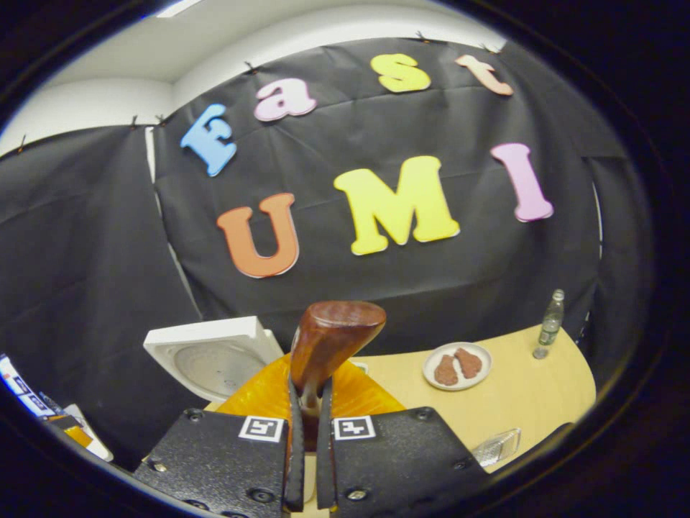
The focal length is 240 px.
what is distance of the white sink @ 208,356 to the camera 0.275 m
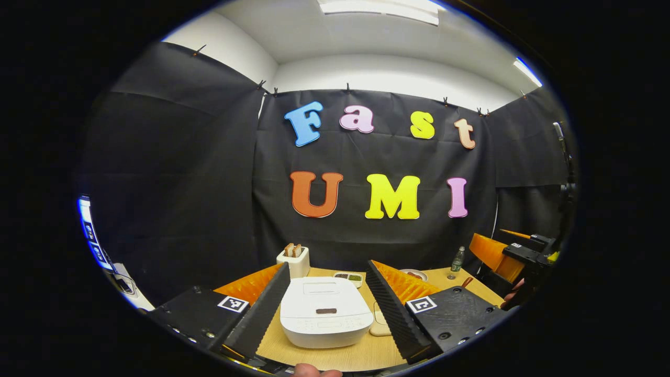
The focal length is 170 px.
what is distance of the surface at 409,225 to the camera 0.892 m
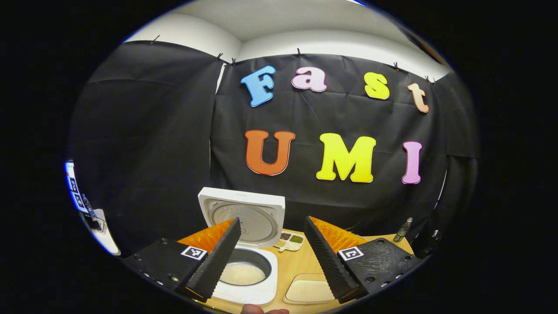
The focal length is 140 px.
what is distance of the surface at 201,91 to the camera 0.703 m
